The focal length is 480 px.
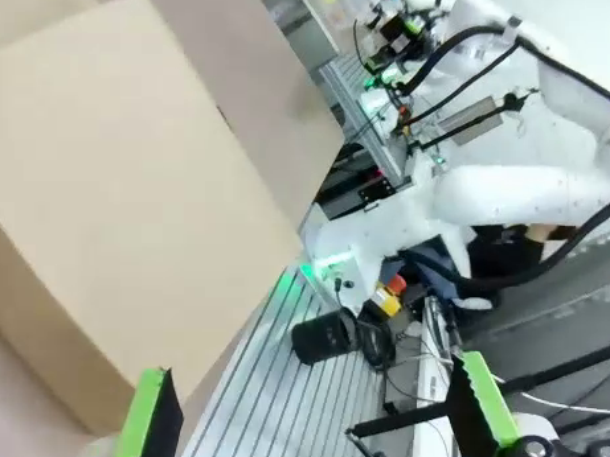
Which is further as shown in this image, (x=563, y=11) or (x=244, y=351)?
(x=563, y=11)

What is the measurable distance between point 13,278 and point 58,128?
9.9 cm

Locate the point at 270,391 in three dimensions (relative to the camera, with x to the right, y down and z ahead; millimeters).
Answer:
(-53, 255, 720)

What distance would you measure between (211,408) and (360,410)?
0.42 m

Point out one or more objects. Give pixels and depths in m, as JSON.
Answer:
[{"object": "box", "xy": [90, 193], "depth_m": 0.279}]

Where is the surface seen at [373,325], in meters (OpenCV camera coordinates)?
(0.155, 0.216, 1.050)

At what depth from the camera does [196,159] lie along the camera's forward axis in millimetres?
383

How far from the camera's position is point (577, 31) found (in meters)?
2.57

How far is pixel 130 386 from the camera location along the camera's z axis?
253 mm

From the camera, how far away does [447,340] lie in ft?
3.96

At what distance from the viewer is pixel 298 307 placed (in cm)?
88.9

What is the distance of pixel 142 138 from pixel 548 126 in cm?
314.3

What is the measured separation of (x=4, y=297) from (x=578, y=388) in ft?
9.07

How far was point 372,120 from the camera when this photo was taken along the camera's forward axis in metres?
1.94

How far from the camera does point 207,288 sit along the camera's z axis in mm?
343

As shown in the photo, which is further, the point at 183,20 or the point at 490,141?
the point at 490,141

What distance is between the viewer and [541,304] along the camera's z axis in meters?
2.90

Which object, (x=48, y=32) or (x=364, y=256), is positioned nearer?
(x=48, y=32)
